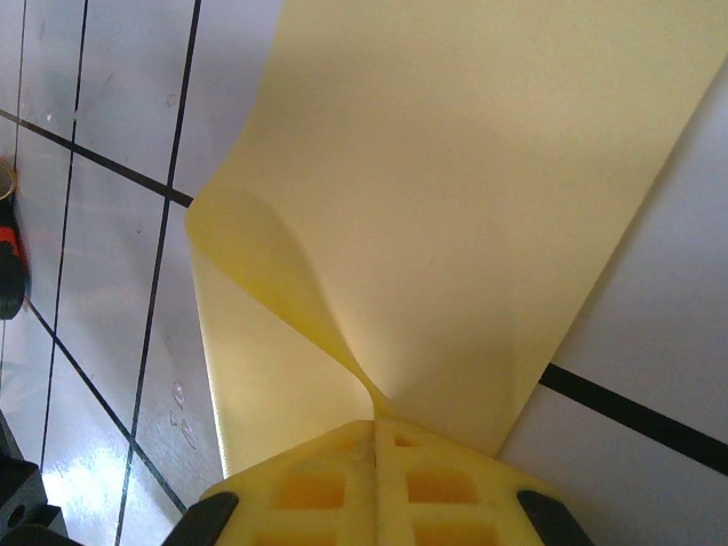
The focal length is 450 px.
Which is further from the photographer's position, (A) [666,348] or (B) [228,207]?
(B) [228,207]

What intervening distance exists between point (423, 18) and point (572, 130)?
39 mm

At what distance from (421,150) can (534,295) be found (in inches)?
1.40

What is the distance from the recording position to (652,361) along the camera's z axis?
64 millimetres

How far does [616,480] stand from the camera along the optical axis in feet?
0.222

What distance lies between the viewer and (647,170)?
0.212 ft

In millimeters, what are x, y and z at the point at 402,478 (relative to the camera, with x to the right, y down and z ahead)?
(6, 31, 68)

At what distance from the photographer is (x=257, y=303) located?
0.399ft

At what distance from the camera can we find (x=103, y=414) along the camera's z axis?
0.644 ft

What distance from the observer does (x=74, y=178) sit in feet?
0.703

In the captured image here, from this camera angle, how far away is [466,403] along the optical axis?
0.274ft

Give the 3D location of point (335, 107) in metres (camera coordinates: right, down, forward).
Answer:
(-0.007, -0.038, 0.104)

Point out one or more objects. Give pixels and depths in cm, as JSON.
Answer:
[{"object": "sheet", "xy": [456, 193], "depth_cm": 8.4}]

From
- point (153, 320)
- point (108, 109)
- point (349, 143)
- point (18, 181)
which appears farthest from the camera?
point (18, 181)

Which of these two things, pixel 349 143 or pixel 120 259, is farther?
pixel 120 259

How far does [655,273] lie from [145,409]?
0.560 feet

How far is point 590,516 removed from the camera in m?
0.070

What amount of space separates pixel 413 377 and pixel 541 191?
0.043 m
